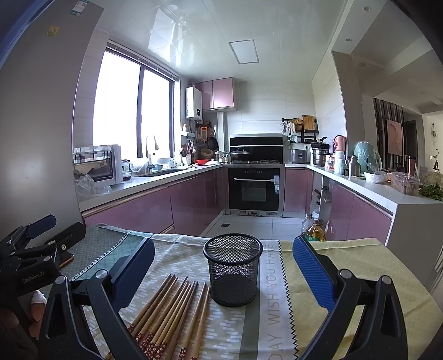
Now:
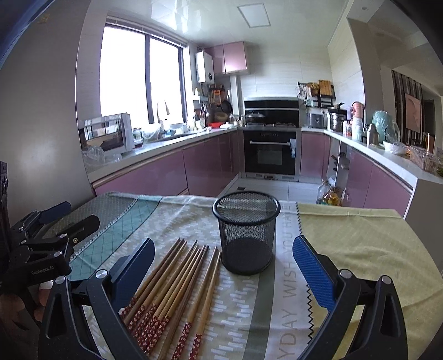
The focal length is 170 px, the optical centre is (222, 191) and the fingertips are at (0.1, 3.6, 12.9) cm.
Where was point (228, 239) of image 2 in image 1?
[216, 276]
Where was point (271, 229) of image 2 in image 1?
[255, 267]
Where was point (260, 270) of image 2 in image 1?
[246, 302]
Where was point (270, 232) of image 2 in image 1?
[254, 269]
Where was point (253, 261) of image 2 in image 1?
[239, 294]
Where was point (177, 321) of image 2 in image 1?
[173, 347]
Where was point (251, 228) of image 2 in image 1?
[237, 266]
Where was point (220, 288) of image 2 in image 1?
[211, 319]
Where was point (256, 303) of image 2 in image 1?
[244, 330]
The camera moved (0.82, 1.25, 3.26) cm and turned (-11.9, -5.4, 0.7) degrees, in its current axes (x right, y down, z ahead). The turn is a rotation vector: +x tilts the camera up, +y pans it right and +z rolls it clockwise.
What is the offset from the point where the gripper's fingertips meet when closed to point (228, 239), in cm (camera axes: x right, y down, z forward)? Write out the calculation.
Match in image 1: (216, 276)
Lens distortion: small
With the camera's turn undone = (216, 276) rotated by (11.9, 5.4, -0.7) degrees = (233, 236)
Shift in x = 233 - 228 = 5 px, too small to triangulate
Estimated depth ≈ 21.0 cm
Right of the camera ≈ 0.7 cm
Down from the camera ≈ 6.1 cm
From the fingertips = (right, down, depth) - fingertips = (0.7, 6.1, 21.0) - (0.1, 3.6, 12.9) = (0.6, 2.5, 8.1) cm
Is that point where the fingertips would close? no
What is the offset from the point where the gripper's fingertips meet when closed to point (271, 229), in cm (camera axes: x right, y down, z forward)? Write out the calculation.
Match in image 1: (255, 267)
Lens distortion: small
With the camera's turn undone = (255, 267) rotated by (11.9, 5.4, -0.7) degrees = (270, 228)
Shift in x = 270 - 271 = -1 px, too small to triangulate
Estimated depth ≈ 20.5 cm
Right of the camera ≈ 6.1 cm
Down from the camera ≈ 4.8 cm
From the fingertips = (right, down, depth) - fingertips = (6.1, 4.8, 20.5) - (0.1, 3.6, 12.9) = (6.0, 1.2, 7.6) cm
Is that point where the fingertips would close? no
